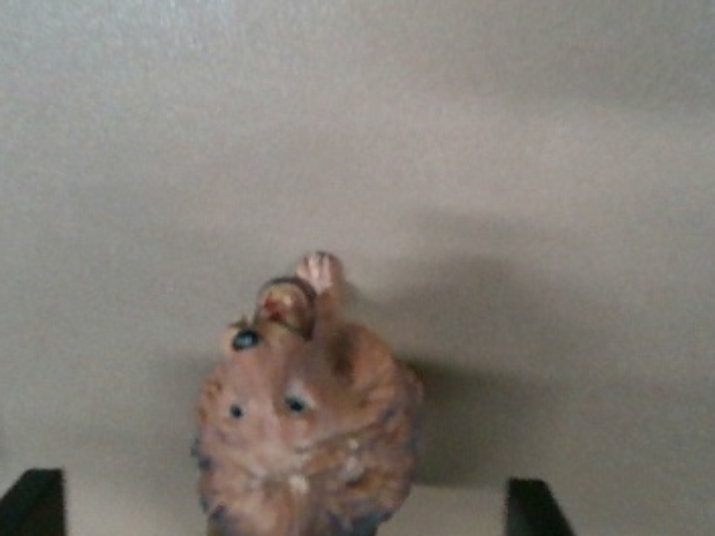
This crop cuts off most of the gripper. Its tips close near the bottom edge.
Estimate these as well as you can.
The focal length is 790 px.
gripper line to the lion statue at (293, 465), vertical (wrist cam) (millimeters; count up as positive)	33
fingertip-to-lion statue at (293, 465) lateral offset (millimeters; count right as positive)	4
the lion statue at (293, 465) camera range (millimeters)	112
